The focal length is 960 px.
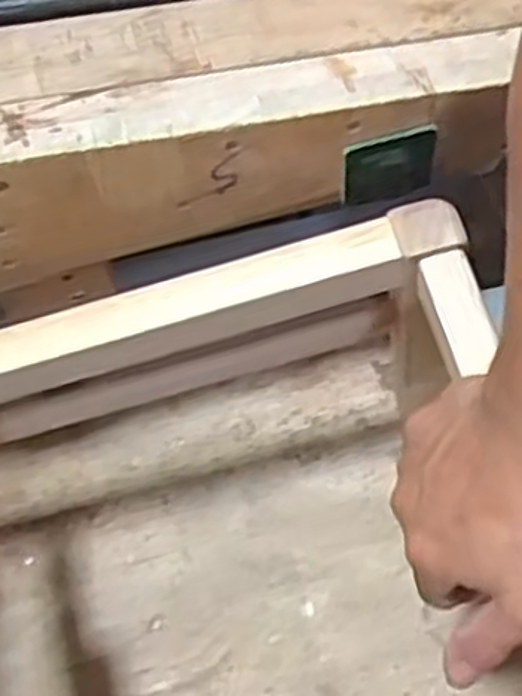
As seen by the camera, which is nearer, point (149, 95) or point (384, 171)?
point (149, 95)

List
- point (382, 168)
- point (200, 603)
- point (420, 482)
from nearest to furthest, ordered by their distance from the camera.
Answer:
point (420, 482)
point (382, 168)
point (200, 603)

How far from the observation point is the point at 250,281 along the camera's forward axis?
0.560 metres

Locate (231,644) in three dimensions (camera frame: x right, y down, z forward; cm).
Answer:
(-2.8, 25.8, 90.8)

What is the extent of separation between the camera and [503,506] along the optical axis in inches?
18.49

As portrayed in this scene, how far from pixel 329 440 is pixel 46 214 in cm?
47.6

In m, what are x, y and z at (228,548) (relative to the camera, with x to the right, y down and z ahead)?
(-0.031, 0.181, 0.936)

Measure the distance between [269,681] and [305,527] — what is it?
0.132 m

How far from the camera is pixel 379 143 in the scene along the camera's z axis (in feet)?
1.863

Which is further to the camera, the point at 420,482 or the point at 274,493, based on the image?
the point at 274,493

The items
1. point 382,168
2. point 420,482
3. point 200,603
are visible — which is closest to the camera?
point 420,482

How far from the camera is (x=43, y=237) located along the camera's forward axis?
57.4 cm

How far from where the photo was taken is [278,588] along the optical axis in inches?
36.26

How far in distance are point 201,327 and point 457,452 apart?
0.539ft

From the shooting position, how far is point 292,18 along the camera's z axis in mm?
554

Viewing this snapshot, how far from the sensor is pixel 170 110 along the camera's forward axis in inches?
20.27

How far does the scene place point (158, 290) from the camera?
0.562m

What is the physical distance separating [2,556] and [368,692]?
1.162ft

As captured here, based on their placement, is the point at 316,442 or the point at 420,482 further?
the point at 316,442

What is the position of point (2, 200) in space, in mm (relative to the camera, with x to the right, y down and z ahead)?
(-144, -82, 526)

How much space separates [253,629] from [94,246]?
448 millimetres

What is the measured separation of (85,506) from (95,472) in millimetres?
33

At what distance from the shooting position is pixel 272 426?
3.163 ft
